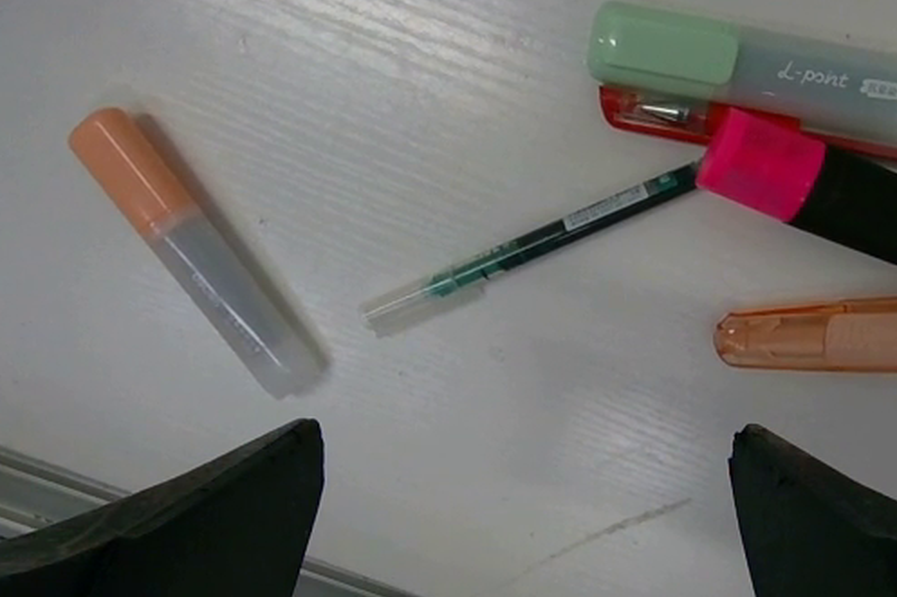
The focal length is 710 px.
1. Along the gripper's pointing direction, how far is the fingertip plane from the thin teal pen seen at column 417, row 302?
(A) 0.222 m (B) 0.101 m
B
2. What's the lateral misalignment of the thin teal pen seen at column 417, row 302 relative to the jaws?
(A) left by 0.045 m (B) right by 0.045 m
A
